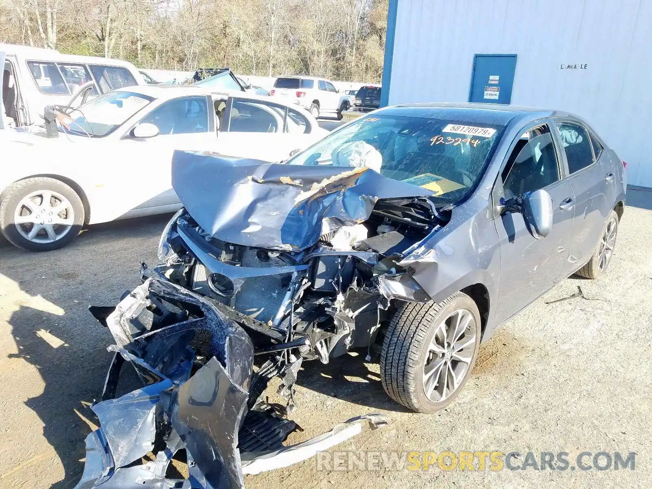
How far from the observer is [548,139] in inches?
147

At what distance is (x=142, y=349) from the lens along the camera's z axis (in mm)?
2752

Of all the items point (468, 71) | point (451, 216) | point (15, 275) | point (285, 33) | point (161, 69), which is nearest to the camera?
point (451, 216)

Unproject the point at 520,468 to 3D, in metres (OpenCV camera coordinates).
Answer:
(1.04, 1.20, 2.65)

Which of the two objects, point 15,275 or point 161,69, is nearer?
point 15,275

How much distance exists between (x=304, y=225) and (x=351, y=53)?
41.1 meters

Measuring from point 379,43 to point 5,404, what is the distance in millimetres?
41749

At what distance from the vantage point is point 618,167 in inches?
188

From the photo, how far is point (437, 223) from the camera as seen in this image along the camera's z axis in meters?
2.86

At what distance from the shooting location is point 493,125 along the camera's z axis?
354cm

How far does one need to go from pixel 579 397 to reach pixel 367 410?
1414 millimetres

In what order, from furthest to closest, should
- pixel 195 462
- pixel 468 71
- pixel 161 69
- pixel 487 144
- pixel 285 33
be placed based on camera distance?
pixel 285 33, pixel 161 69, pixel 468 71, pixel 487 144, pixel 195 462

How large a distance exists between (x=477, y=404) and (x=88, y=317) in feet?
10.0

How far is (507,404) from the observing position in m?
3.16

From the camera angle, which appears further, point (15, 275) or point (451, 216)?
point (15, 275)

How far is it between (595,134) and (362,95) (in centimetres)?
2160

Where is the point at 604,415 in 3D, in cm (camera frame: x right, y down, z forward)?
(172, 106, 307)

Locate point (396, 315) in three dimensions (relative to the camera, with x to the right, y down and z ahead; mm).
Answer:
(401, 401, 2809)

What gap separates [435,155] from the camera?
140 inches

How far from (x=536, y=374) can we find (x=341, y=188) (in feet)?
6.35

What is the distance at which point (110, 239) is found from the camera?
591 centimetres

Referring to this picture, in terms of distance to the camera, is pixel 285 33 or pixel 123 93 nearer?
pixel 123 93

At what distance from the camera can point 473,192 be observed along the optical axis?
3098 mm
